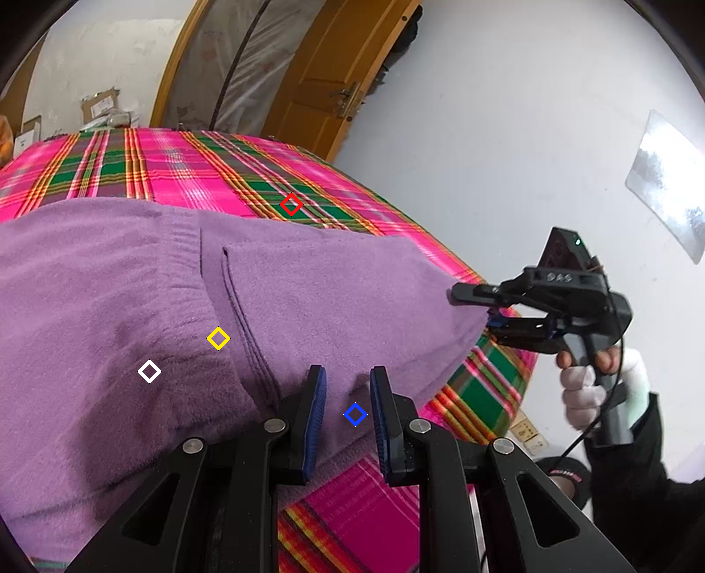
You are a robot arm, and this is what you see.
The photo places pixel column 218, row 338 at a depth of 10cm.
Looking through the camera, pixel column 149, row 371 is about 8cm away.
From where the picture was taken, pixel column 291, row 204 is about 31cm away.
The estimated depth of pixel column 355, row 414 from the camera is 13cm.
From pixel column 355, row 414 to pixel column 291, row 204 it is 27cm.
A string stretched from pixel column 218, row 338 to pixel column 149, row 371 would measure 3cm.
